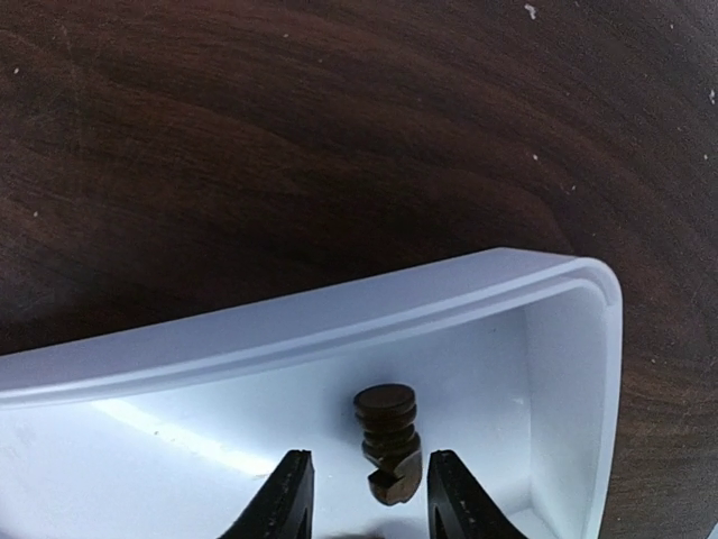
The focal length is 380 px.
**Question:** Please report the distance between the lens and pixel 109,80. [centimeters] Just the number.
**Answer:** 8.9

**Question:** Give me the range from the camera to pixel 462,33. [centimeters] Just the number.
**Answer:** 10.2

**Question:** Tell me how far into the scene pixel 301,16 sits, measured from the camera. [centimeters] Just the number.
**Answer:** 9.5

